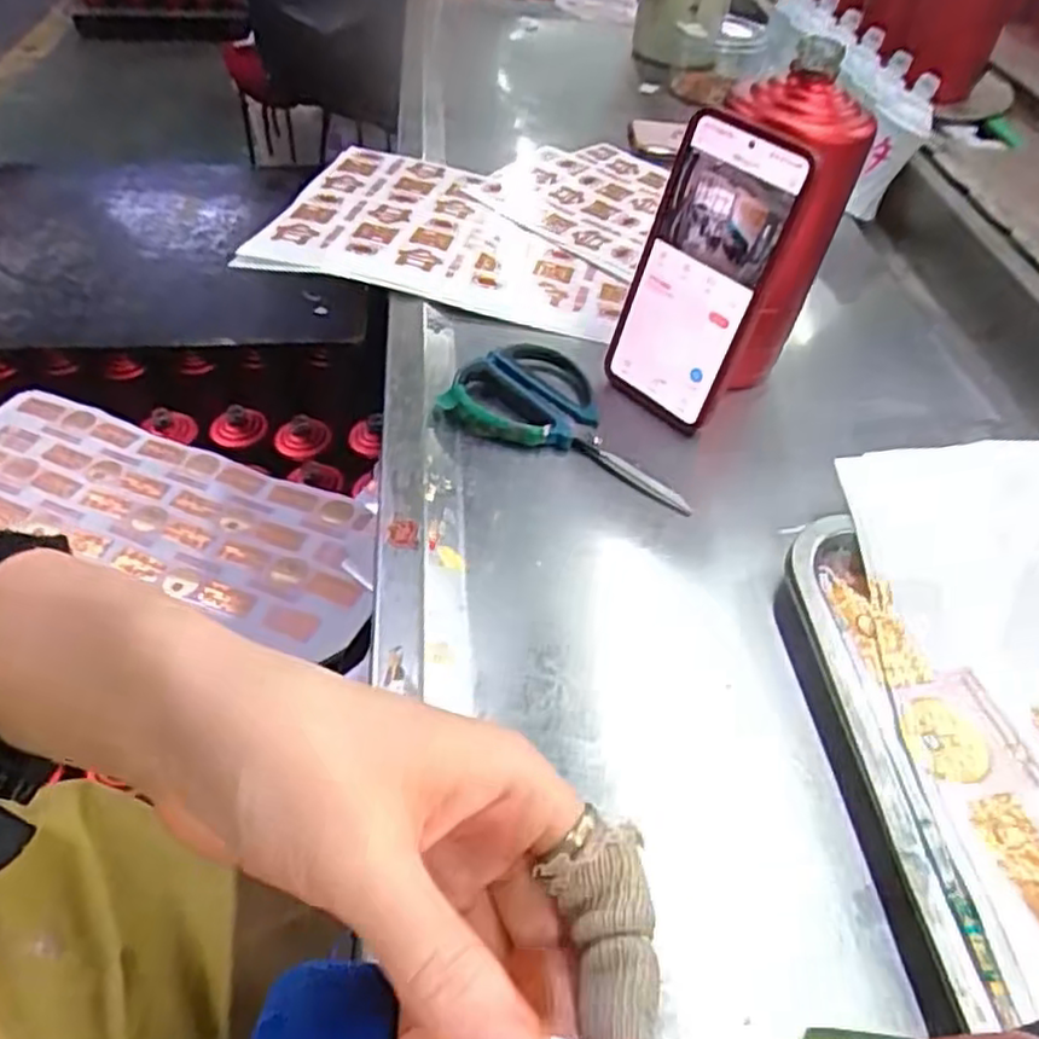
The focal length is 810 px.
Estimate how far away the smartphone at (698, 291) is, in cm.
47.4
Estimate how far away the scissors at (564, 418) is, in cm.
49.9
